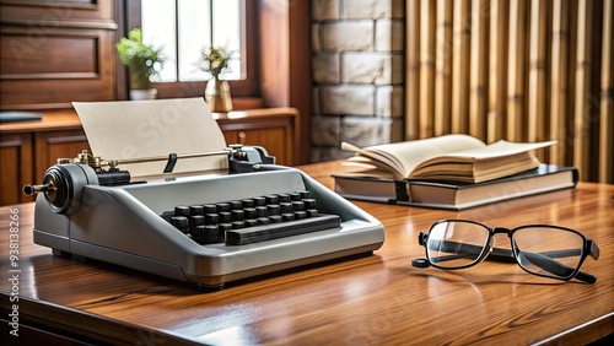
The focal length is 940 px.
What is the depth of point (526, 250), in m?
1.520
